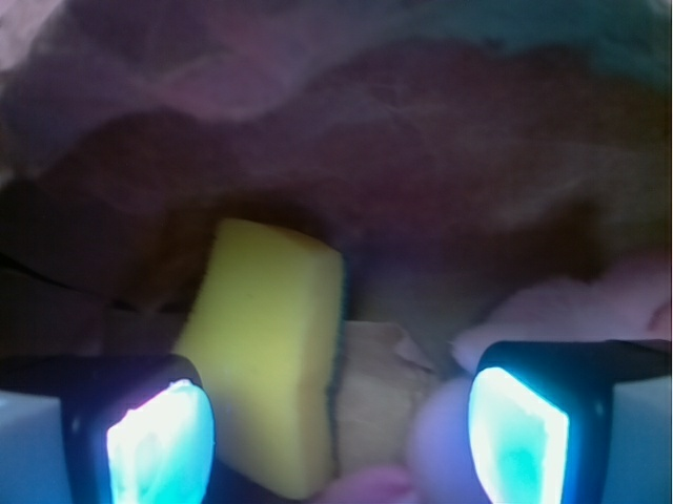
- The point at column 361, row 445 — depth (inches)? Round it. Reply in plain English.
- The point at column 361, row 445 is at a depth of 4 inches.
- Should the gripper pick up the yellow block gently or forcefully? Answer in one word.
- Gently
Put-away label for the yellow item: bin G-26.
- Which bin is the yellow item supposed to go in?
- Bin G-26
- Can you measure the point at column 361, row 445 to the point at column 378, row 356 (inches)? Round it. Reply in plain English.
- The segment joining the point at column 361, row 445 and the point at column 378, row 356 has a length of 1 inch.
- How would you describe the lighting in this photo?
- Dim, with bright glowing fingertips
- Camera distance of the green sponge at column 268, row 352 (inches)? Round it. Reply in plain English.
- The z-distance from the camera to the green sponge at column 268, row 352 is 3 inches.
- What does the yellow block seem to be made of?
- It seems to be made of soft foam.
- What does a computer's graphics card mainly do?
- It produces the images that are shown on the screen.
